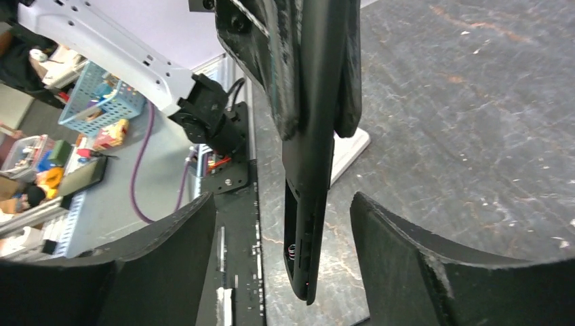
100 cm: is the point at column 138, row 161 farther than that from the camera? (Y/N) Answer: N
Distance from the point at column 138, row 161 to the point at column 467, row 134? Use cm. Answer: 61.9 cm
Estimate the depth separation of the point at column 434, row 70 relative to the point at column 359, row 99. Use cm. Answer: 34.7 cm
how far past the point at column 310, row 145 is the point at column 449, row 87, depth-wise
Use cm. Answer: 32.0 cm
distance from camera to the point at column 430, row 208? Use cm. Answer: 35.3 cm
